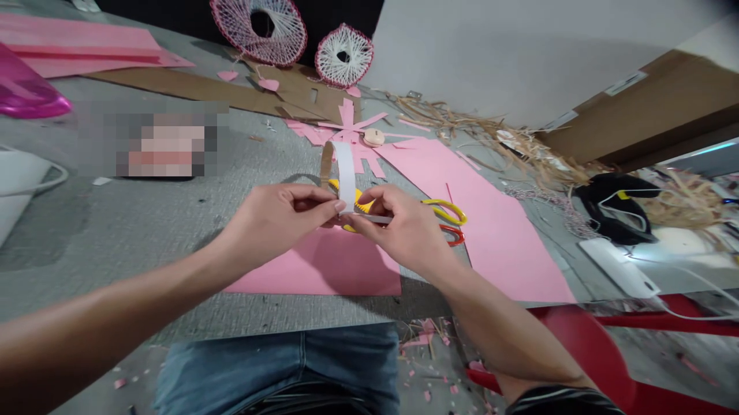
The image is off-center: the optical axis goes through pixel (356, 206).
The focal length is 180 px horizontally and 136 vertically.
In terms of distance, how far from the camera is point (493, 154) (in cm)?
60.0

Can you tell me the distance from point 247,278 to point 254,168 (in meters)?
0.216

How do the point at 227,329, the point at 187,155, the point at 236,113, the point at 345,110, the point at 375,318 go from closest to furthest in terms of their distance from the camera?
the point at 227,329, the point at 375,318, the point at 187,155, the point at 236,113, the point at 345,110

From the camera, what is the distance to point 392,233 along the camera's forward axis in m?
0.177

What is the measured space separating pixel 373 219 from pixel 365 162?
23.1cm

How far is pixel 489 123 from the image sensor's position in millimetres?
739

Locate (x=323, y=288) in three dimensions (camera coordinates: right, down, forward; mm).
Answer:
(-41, 133, 224)

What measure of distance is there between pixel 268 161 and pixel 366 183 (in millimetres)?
178

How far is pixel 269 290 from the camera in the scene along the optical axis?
209mm

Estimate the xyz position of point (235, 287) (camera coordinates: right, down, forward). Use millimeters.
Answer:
(-135, 119, 203)

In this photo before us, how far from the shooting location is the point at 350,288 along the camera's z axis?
0.233 m

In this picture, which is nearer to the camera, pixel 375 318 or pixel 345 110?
pixel 375 318

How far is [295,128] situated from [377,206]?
12.42 inches

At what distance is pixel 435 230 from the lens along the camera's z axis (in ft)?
0.566

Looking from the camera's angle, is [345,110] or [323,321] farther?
[345,110]

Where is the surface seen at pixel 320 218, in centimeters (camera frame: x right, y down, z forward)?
(-3.3, 1.4, 16.3)

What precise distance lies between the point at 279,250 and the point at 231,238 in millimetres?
36

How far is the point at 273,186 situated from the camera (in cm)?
15.9

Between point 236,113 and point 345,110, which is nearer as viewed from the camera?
point 236,113

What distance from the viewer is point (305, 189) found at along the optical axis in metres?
0.172

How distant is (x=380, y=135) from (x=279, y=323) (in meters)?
0.461

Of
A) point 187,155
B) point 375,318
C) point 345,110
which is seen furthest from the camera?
point 345,110

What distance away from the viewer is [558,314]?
0.773 meters
